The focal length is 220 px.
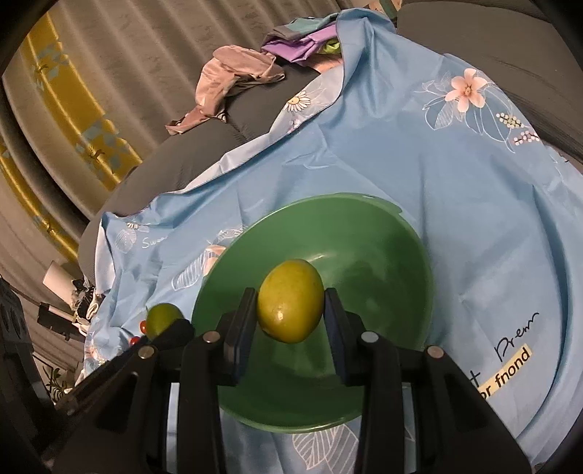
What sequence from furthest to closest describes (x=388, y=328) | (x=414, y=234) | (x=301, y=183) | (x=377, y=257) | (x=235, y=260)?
(x=301, y=183)
(x=235, y=260)
(x=377, y=257)
(x=388, y=328)
(x=414, y=234)

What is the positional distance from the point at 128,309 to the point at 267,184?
440 mm

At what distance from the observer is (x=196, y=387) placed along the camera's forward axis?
50 millimetres

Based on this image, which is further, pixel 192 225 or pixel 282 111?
pixel 192 225

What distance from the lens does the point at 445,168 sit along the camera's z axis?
25.7 centimetres

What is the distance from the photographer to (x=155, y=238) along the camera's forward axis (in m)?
0.553

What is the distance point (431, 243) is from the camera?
0.203m

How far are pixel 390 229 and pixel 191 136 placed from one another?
0.560 metres

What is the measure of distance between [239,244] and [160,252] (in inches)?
14.88

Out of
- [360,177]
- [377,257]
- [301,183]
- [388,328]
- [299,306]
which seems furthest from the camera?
[301,183]

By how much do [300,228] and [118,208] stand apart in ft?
1.895

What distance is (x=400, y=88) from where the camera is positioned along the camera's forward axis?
1.274 feet

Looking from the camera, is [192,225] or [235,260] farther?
[192,225]

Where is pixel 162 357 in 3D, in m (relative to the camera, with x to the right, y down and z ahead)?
(-0.048, 0.044, 0.064)

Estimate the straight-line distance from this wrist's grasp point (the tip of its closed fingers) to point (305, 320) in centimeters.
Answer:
3.1

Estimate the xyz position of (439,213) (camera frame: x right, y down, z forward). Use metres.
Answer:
(0.171, -0.030, 0.219)

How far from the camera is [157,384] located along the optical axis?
0.052 metres

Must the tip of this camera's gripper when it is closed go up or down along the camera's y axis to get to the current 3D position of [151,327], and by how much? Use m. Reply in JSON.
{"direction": "down", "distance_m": 0.026}

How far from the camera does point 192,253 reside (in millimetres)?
405

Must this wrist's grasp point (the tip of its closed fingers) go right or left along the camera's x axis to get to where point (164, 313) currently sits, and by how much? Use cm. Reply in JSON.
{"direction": "left", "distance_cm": 9.1}

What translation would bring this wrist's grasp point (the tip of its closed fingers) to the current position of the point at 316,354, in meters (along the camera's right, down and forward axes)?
(0.022, 0.071, 0.060)

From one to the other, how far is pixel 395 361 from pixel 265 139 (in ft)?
1.655

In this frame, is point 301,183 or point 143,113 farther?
point 143,113

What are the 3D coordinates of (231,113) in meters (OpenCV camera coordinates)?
(-0.160, -0.329, 0.506)

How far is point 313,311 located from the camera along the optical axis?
10.1 centimetres

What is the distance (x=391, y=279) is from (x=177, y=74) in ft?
3.443

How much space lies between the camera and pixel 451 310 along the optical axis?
0.501ft
